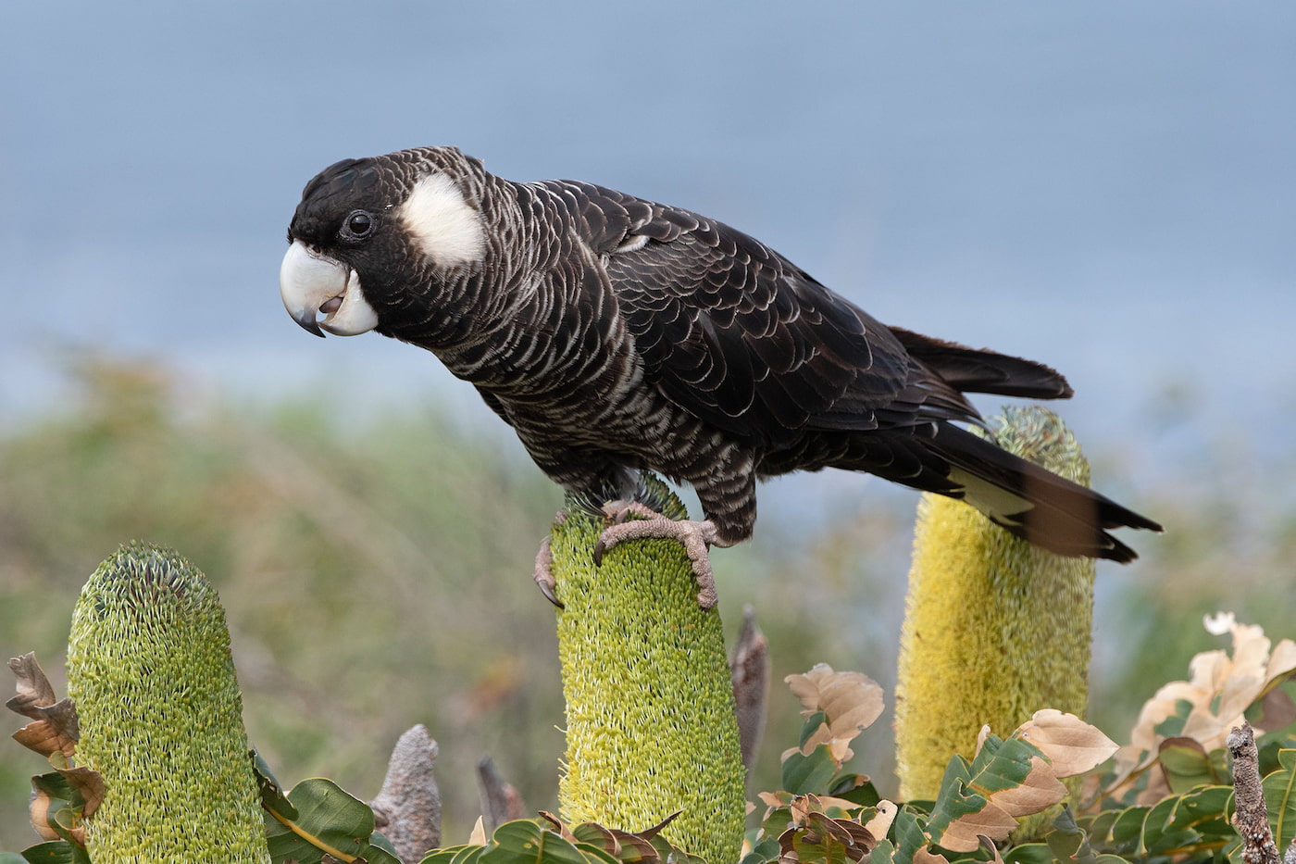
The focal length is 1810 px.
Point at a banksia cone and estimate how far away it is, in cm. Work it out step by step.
Location: (989, 618)
Opposite edges: (930, 796), (1047, 411)
Apparent size = √((1047 − 930)² + (796 − 411)²) = 402 px
Real size ≈ 20.5 cm
Depth = focal length × real size ÷ apparent size = 1810 × 20.5 ÷ 402 = 92.3 cm
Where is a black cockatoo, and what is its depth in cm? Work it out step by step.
Location: (663, 348)
Opposite edges: (293, 219), (1155, 523)
Apparent size = √((1155 − 293)² + (523 − 219)²) = 914 px
Real size ≈ 55.7 cm
Depth = focal length × real size ÷ apparent size = 1810 × 55.7 ÷ 914 = 110.3 cm
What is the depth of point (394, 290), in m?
1.038
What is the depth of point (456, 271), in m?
1.047
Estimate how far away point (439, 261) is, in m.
1.042
